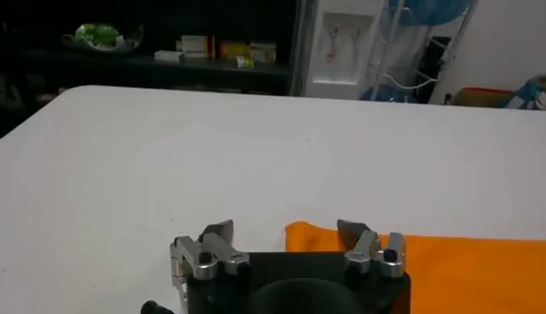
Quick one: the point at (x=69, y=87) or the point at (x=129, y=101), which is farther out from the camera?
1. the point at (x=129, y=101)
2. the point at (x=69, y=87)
2
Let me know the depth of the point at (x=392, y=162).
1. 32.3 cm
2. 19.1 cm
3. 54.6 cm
1
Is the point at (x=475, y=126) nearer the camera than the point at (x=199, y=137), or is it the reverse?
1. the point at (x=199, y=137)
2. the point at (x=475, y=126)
1
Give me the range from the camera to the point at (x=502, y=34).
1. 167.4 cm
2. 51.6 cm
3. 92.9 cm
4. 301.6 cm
1
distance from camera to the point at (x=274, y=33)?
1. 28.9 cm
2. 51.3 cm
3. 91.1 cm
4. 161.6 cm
4
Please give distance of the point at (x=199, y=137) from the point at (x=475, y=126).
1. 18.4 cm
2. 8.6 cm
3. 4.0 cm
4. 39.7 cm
4
